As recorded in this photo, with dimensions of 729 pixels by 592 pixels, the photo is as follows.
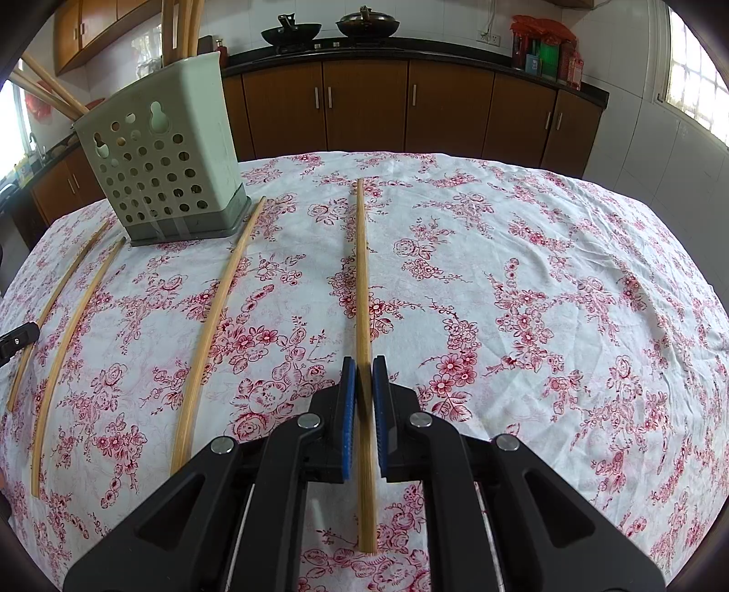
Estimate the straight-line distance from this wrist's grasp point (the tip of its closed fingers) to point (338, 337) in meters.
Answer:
0.02

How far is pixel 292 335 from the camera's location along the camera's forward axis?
142 millimetres

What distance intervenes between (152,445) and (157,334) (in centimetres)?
7.0

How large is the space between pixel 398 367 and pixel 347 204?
14.8cm

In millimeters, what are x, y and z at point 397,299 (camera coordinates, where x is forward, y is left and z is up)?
(158, -19, -2)

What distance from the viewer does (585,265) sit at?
0.599 feet

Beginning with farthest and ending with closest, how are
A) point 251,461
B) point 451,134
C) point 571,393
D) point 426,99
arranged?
point 451,134 → point 426,99 → point 571,393 → point 251,461

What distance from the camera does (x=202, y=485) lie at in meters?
0.05

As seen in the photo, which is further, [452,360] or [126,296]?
[126,296]

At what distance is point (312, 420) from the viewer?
7.2cm

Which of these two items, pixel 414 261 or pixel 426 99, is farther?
pixel 426 99

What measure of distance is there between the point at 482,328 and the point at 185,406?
16.0 centimetres

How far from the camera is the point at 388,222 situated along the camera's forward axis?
20.9 cm

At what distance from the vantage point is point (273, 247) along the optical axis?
0.19 meters

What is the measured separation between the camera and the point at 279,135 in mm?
1146

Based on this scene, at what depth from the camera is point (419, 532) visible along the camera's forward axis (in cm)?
8.0

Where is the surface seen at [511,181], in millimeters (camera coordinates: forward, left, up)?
(273, -170, 132)

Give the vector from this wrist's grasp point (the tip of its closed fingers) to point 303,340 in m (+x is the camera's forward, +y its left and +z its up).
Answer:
(0.011, 0.032, 0.014)

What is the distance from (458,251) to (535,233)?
3.50 inches

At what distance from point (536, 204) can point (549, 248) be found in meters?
0.08

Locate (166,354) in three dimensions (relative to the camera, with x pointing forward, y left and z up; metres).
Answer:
(0.131, 0.114, -0.034)

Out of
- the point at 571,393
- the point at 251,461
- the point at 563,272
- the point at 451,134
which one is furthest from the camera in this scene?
the point at 451,134

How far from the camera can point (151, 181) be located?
0.15m

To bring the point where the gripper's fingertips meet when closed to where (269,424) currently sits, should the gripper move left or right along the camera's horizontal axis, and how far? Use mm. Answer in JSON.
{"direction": "left", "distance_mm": 43}

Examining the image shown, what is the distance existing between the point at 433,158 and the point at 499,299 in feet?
0.69

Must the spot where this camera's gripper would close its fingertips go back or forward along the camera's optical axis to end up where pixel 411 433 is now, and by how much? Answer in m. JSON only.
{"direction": "back", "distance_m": 0.059}

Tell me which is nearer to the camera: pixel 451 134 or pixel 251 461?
pixel 251 461
